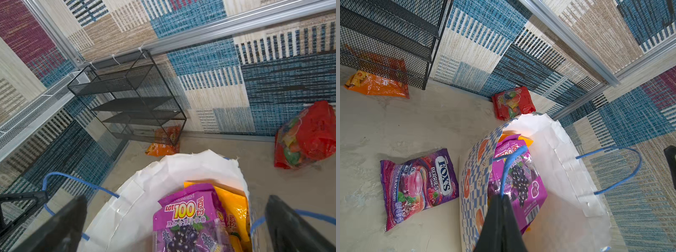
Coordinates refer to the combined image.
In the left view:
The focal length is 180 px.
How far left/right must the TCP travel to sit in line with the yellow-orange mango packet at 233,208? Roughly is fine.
right by 106 mm
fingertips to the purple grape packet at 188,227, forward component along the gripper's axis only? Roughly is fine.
128 mm
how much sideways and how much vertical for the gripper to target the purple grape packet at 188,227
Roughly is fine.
right by 25 mm, then down by 229 mm
